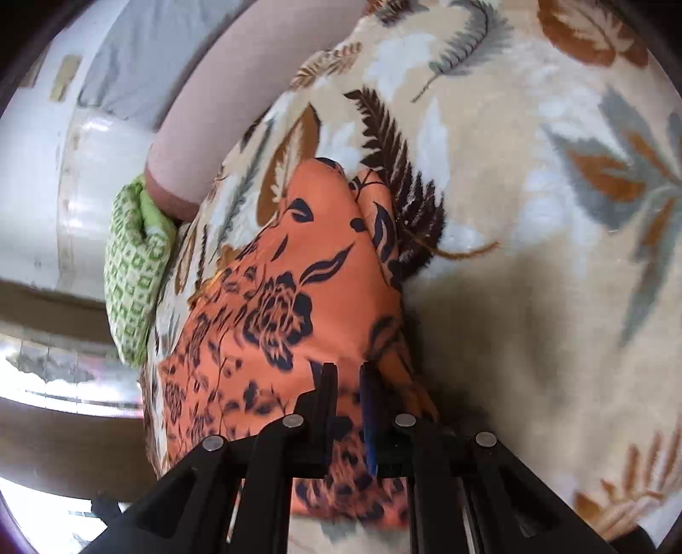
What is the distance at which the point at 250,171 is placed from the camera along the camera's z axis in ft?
1.097

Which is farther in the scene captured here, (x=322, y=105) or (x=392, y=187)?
(x=322, y=105)

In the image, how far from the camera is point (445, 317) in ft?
0.388

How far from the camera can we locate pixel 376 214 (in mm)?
144

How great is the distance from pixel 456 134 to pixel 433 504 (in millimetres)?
177

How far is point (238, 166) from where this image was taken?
0.384 metres

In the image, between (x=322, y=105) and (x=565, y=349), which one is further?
(x=322, y=105)

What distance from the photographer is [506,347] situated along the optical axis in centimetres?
9.6

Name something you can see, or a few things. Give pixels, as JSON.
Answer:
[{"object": "orange cloth", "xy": [290, 298]}]

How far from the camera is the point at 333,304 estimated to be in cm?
13.5

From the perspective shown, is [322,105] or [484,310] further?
[322,105]

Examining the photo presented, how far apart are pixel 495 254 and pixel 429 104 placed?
0.417 feet

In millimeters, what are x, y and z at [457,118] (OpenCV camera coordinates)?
(73, -116, 130)

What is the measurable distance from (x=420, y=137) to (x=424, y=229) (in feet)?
0.239

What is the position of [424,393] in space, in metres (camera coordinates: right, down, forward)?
(0.035, 0.043, 0.105)

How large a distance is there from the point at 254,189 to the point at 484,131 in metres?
0.280

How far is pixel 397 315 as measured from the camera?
0.124 meters

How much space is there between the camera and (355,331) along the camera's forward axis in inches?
4.82
